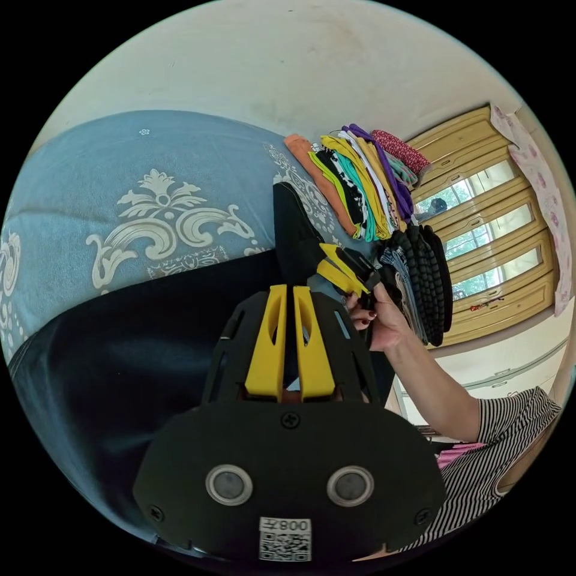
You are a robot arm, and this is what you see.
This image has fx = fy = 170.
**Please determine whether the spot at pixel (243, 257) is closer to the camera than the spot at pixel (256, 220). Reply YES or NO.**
YES.

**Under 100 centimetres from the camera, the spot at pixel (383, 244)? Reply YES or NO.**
YES.

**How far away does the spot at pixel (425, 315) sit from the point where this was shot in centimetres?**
49.8

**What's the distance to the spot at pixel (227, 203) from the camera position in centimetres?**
26.8

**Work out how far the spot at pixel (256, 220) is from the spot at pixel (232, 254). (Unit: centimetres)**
9.7

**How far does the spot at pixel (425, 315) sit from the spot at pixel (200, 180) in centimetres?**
76.1

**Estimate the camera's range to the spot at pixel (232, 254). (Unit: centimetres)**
24.9

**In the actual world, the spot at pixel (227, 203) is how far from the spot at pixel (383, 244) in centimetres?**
58.0

